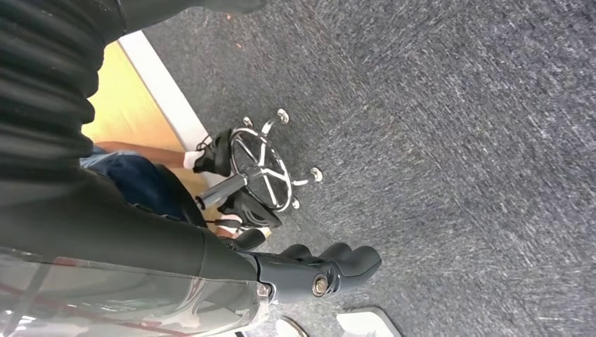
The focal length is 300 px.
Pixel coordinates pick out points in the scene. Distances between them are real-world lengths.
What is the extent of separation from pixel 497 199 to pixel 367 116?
24.1 cm

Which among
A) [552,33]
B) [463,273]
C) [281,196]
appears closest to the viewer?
[552,33]

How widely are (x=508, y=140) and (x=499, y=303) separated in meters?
0.285

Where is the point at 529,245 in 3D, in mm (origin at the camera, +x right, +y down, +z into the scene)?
(335, 105, 432)

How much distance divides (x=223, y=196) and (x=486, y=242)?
521mm

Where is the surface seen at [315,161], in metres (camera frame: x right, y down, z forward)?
(0.042, -0.025, 0.682)

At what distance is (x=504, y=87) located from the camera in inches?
15.03

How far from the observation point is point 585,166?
1.170ft

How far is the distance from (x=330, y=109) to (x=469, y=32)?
26.5cm

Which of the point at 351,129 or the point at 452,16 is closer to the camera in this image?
the point at 452,16

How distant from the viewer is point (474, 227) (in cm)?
48.0

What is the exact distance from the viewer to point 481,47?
38.2 centimetres

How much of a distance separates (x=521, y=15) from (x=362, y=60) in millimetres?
219

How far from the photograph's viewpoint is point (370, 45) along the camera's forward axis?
484 millimetres

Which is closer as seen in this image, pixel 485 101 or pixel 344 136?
pixel 485 101

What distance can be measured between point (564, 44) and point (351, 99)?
0.964ft

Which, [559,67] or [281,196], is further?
[281,196]

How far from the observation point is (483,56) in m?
0.384

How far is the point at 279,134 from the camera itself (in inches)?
28.74

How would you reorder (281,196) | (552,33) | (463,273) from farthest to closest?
(281,196) → (463,273) → (552,33)

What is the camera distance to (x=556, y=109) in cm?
35.5

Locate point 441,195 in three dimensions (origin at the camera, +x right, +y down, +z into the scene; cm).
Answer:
(24.0, 3.8, 50.0)

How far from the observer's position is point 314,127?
64.2 cm
